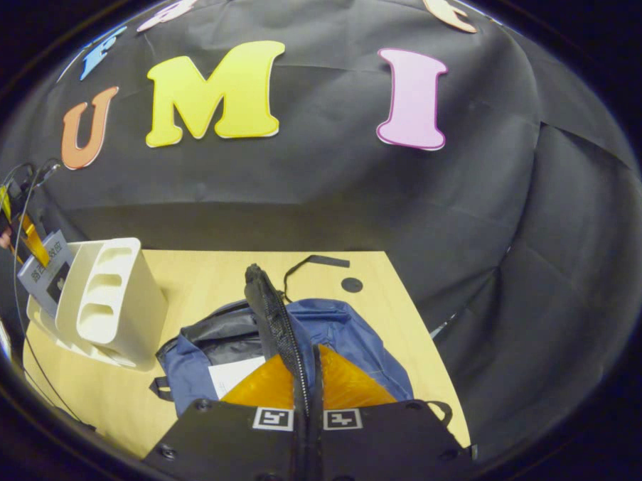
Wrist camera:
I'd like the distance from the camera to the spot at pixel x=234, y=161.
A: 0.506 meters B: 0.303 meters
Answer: A
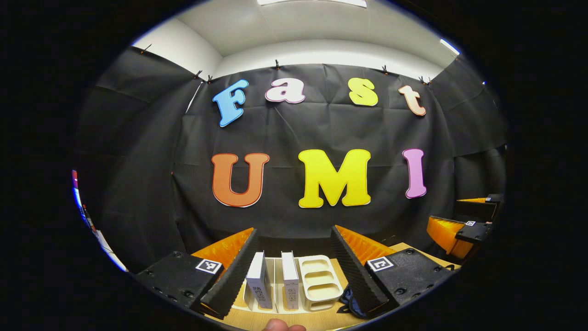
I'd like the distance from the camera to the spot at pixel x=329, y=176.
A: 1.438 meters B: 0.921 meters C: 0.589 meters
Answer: C
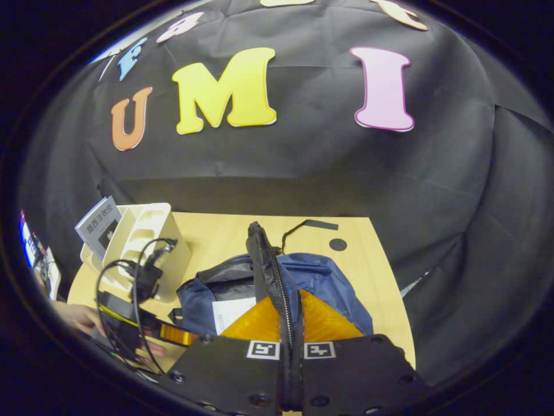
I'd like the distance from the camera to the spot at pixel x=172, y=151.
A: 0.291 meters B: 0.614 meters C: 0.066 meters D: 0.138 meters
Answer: B
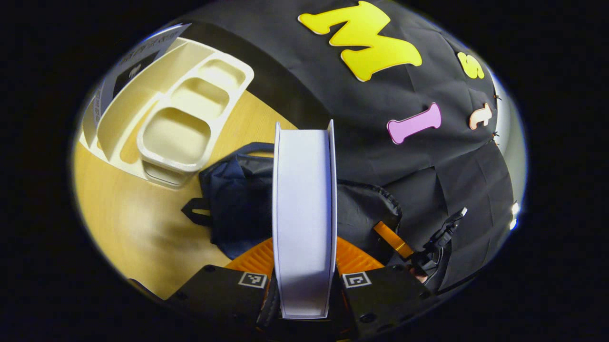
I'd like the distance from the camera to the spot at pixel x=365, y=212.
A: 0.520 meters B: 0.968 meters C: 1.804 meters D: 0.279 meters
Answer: D
